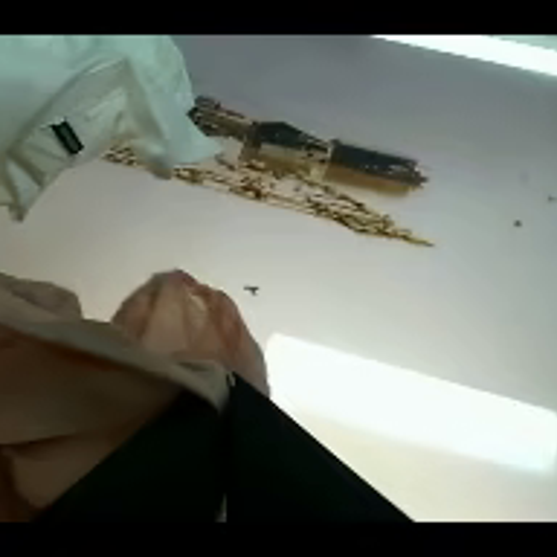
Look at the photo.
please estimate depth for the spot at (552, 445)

Roughly 0.615 meters from the viewpoint.

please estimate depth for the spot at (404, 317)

Roughly 0.675 meters from the viewpoint.

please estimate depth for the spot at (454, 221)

Roughly 0.734 meters from the viewpoint.

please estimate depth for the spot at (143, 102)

Roughly 0.780 meters from the viewpoint.

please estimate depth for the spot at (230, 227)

Roughly 0.722 meters from the viewpoint.

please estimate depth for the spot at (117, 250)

Roughly 0.703 meters from the viewpoint.

